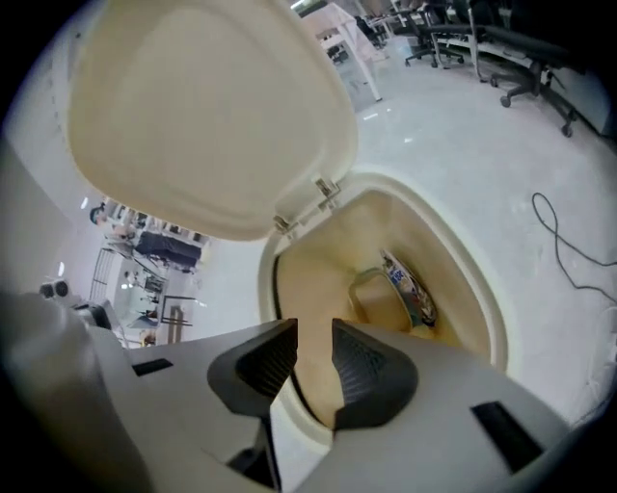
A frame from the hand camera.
Camera-to-surface at (439, 193) range? Tell me briefly.
Answer: About 0.379m.
I want to know how far the surface at (372, 155) is from the camera. Tell me briefly.
Answer: That's 0.600m.
how far away is the surface at (387, 145) from the camera in this shot
Tell me briefly.
Answer: Looks like 0.566m.
